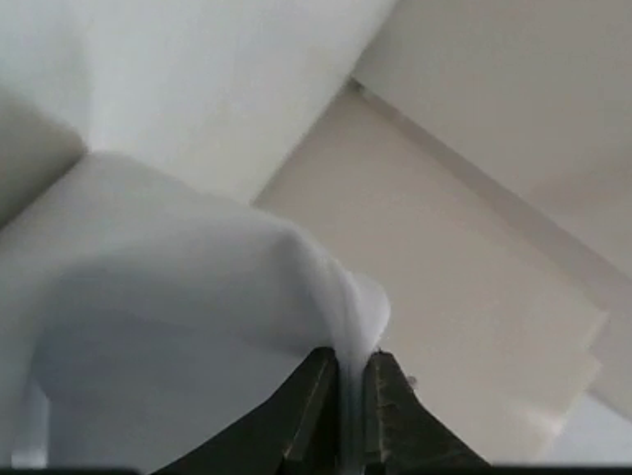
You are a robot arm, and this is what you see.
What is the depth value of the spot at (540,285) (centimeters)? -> 97.2
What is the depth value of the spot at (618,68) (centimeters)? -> 57.3
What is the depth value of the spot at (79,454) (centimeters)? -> 16.7
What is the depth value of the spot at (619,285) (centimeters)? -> 96.4
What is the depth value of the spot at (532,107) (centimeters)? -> 71.1
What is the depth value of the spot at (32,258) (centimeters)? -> 15.6
